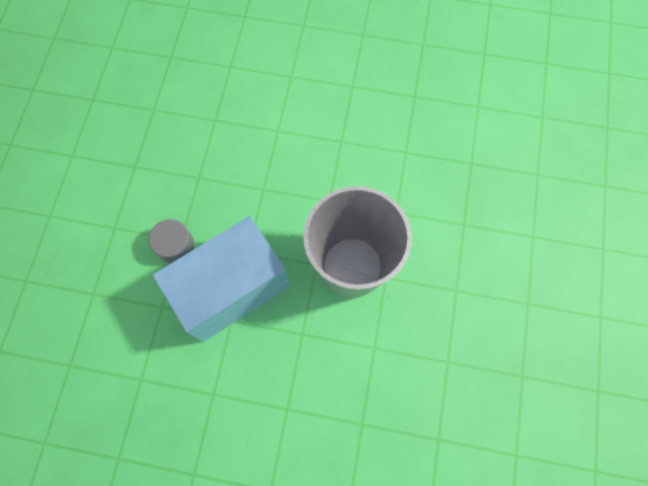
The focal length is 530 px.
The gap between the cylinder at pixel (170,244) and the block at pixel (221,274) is 2 cm.
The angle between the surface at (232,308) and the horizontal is 89°.
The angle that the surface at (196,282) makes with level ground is 0°.
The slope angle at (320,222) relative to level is 82°.
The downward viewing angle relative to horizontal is 72°.
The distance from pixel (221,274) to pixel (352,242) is 12 cm.
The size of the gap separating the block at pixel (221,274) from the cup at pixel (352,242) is 2 cm.
